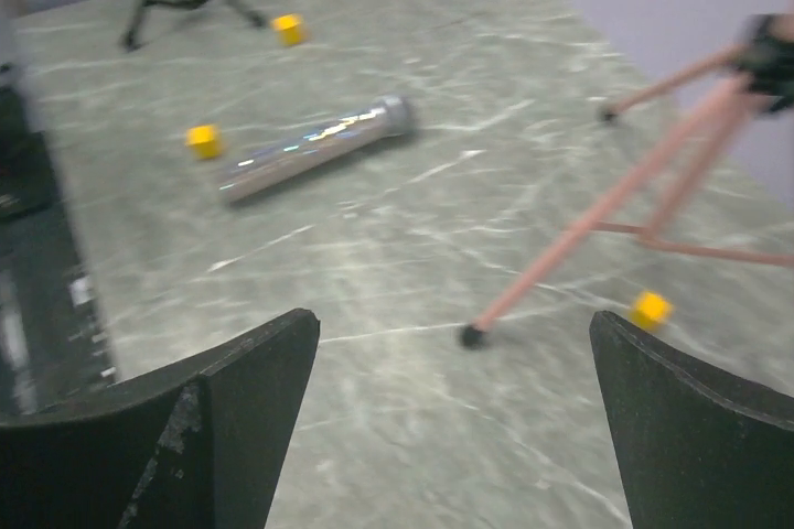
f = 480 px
The tripod stand @ (763, 79) left of the gripper?
(a) Yes
(b) No
b
Would the gripper still be short of the tripod stand @ (763, 79) after advancing 400 mm in the direction it points?
(a) No
(b) Yes
a
